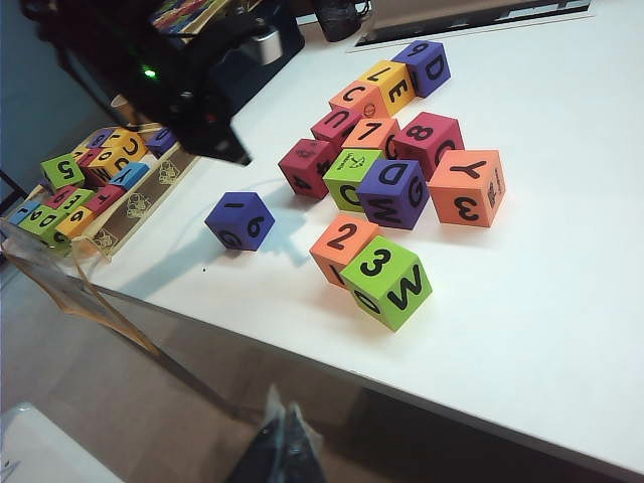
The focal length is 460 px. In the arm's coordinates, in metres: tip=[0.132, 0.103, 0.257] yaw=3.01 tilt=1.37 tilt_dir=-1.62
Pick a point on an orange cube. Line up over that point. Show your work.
Orange cube: pixel (466, 185)
Spot straight below the gripper: below the image
Error right in the image ≈ 0.056 m
Error up in the image ≈ 0.284 m
Image right, in the arm's axes = (cos(yaw), sin(yaw)) = (cos(3.01), sin(3.01)) = (-0.991, 0.131)
Image up, in the arm's axes = (-sin(yaw), cos(yaw)) = (-0.131, -0.991)
Move = error right * image right + error up * image up = 0.056 * (-0.991, 0.131) + 0.284 * (-0.131, -0.991) = (-0.093, -0.274) m
Goal = tip + move = (0.132, 0.103) + (-0.093, -0.274) = (0.039, -0.171) m
Distance to move = sqrt((-0.093)^2 + (-0.274)^2) = 0.289 m
Lined up before moving (within 0.02 m)? 0.289 >= 0.02, so no
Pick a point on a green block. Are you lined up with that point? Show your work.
Green block: pixel (385, 279)
Spot straight below the gripper: below the image
Error right in the image ≈ -0.025 m
Error up in the image ≈ 0.202 m
Image right, in the arm's axes = (cos(yaw), sin(yaw)) = (cos(3.01), sin(3.01)) = (-0.991, 0.131)
Image up, in the arm's axes = (-sin(yaw), cos(yaw)) = (-0.131, -0.991)
Move = error right * image right + error up * image up = -0.025 * (-0.991, 0.131) + 0.202 * (-0.131, -0.991) = (-0.002, -0.203) m
Goal = tip + move = (0.132, 0.103) + (-0.002, -0.203) = (0.130, -0.100) m
Distance to move = sqrt((-0.002)^2 + (-0.203)^2) = 0.203 m
Lined up (within 0.02 m)? 0.203 >= 0.02, so no
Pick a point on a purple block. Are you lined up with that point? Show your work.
Purple block: pixel (392, 191)
Spot straight below the gripper: below the image
Error right in the image ≈ -0.009 m
Error up in the image ≈ 0.307 m
Image right, in the arm's axes = (cos(yaw), sin(yaw)) = (cos(3.01), sin(3.01)) = (-0.991, 0.131)
Image up, in the arm's axes = (-sin(yaw), cos(yaw)) = (-0.131, -0.991)
Move = error right * image right + error up * image up = -0.009 * (-0.991, 0.131) + 0.307 * (-0.131, -0.991) = (-0.031, -0.305) m
Goal = tip + move = (0.132, 0.103) + (-0.031, -0.305) = (0.101, -0.202) m
Distance to move = sqrt((-0.031)^2 + (-0.305)^2) = 0.307 m
Lined up (within 0.02 m)? 0.307 >= 0.02, so no
